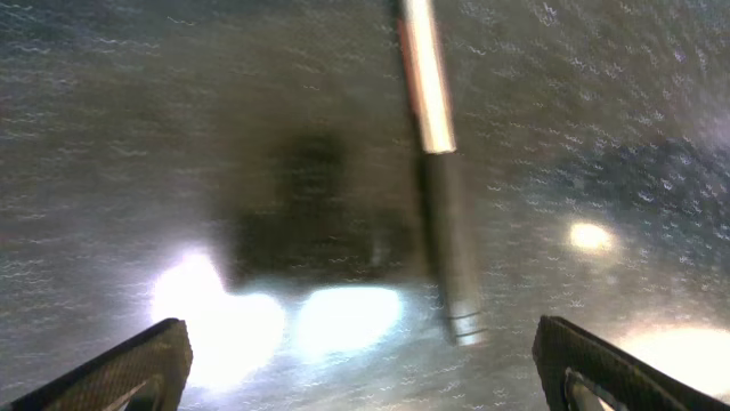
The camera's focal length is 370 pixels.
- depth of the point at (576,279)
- 6.9 inches
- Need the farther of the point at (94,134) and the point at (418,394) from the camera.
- the point at (418,394)
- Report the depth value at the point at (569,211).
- 6.7 inches
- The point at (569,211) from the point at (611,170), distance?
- 1.1 inches
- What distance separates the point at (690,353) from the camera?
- 7.4 inches
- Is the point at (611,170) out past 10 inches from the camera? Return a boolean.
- false
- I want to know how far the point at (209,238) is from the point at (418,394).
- 4.5 inches
